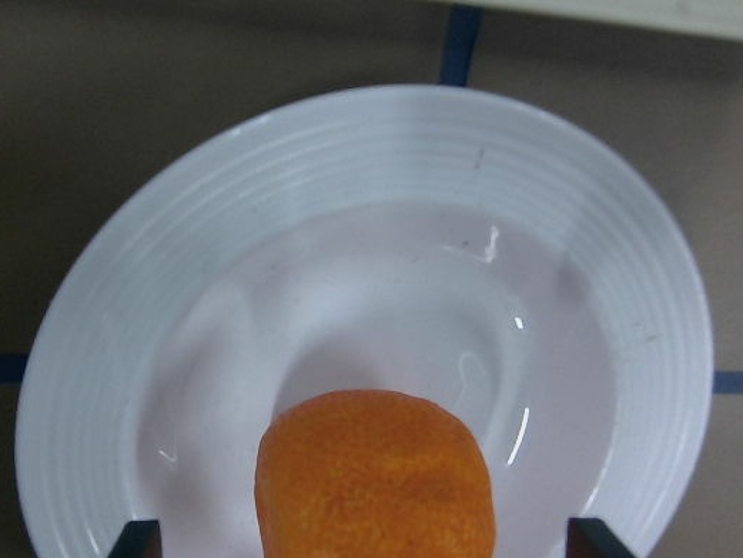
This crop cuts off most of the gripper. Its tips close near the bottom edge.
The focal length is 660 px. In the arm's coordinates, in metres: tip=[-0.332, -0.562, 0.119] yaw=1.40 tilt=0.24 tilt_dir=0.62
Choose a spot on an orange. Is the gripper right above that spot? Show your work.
Orange: at (374, 493)
Spot straight below the gripper: (313, 428)
Offset right in the picture ~ 0.016 m
Offset up in the picture ~ -0.016 m
Picture right, in the arm's axes = (cos(yaw), sin(yaw)) = (cos(1.40), sin(1.40)) = (0.170, 0.985)
Picture up, in the arm's axes = (-sin(yaw), cos(yaw)) = (-0.985, 0.170)
Move = offset right * picture right + offset up * picture up = 0.016 * (0.170, 0.985) + (-0.016) * (-0.985, 0.170) = (0.018, 0.013) m
New position = tip + move = (-0.332, -0.562) + (0.018, 0.013) = (-0.314, -0.549) m
Length of the move = sqrt(0.018**2 + 0.013**2) = 0.022 m
Lined up (within 0.02 m)? 0.022 >= 0.02, so no
